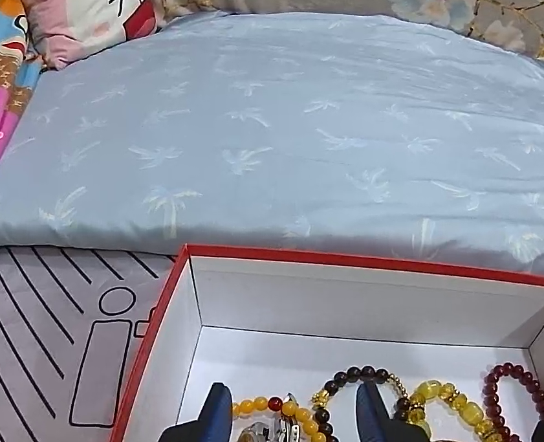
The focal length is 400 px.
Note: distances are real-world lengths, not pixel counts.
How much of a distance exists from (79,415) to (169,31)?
0.813 m

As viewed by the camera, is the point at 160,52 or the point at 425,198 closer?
the point at 425,198

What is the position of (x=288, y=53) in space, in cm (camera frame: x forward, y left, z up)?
(63.8, -2.5, 28.8)

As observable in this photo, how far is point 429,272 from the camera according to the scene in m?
0.195

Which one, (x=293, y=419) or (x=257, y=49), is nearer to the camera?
(x=293, y=419)

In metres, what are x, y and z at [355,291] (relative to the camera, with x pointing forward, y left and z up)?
(0.207, -0.045, -0.037)

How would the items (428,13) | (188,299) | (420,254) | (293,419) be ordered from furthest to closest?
(428,13)
(420,254)
(188,299)
(293,419)

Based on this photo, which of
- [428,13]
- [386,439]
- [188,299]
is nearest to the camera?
[386,439]

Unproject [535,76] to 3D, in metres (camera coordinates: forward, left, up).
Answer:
(0.775, -0.626, 0.386)

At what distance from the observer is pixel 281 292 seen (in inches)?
8.38

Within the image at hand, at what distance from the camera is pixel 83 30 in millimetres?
640

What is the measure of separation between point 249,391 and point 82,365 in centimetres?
10.4

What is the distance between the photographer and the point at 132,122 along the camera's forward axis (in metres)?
0.394

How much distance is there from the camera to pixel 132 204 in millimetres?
279

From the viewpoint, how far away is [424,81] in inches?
22.68

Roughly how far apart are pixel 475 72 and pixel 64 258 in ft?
2.535

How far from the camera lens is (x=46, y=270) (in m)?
0.273

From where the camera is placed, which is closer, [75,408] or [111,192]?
[75,408]

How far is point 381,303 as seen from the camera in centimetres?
21.0

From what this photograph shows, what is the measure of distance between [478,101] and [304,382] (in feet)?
1.722

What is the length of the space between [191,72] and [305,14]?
0.486 metres

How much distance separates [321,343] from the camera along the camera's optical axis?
0.227 metres

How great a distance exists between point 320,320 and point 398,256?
73 millimetres
